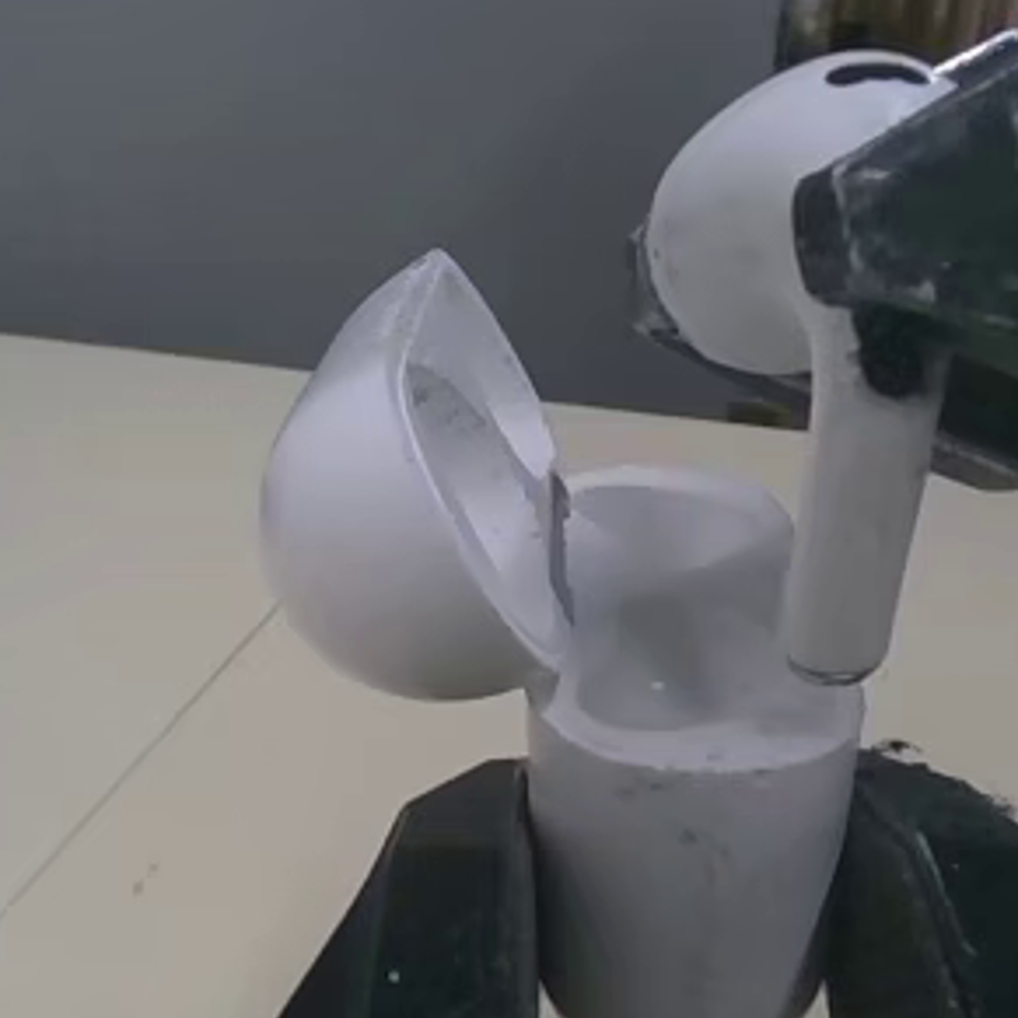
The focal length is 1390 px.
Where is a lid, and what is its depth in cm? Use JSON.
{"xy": [414, 505], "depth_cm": 7.4}
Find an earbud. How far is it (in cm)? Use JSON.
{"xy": [718, 236], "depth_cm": 7.9}
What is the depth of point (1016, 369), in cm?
6.5
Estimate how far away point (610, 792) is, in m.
0.077
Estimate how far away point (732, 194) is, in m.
0.076
